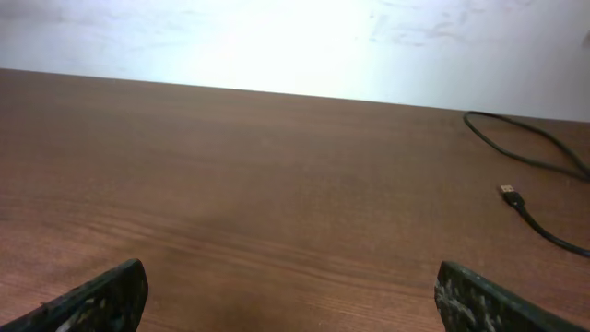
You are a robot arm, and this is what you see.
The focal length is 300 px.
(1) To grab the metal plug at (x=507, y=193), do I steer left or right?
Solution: right
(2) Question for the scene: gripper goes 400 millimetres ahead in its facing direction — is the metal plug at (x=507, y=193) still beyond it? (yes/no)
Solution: no
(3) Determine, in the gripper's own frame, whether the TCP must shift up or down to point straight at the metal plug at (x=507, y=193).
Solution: down
